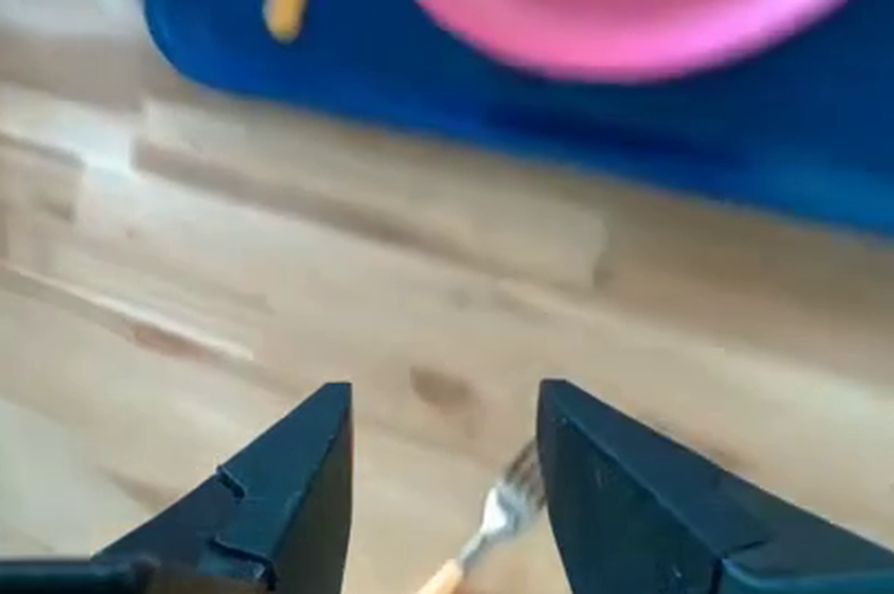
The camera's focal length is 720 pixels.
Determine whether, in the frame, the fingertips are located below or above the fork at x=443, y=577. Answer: above
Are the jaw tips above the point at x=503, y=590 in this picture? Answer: yes
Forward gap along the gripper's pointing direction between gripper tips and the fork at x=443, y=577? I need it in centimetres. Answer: 20.8 centimeters
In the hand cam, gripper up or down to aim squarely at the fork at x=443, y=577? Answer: down
